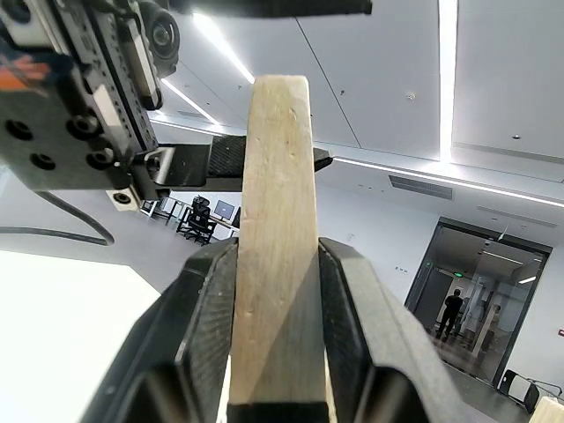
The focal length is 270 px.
Q: Hey, which is nearer the camera, the spot at 150,106 or the spot at 72,159?
A: the spot at 72,159
Q: What's the camera depth reading for the spot at 282,324? In metres, please.
A: 0.082 m
Q: i need the depth for the spot at 389,296
In metres, please.
A: 0.063 m
Q: Say how much deeper the spot at 103,77 sits than the spot at 266,353. In metres, please.
A: 0.021 m
Q: Along the viewing direction, how far away is the spot at 243,345? In metres, please.
A: 0.080 m
Q: How far do you reckon the spot at 150,106 is from the spot at 72,159? In metres, please.
A: 0.051 m
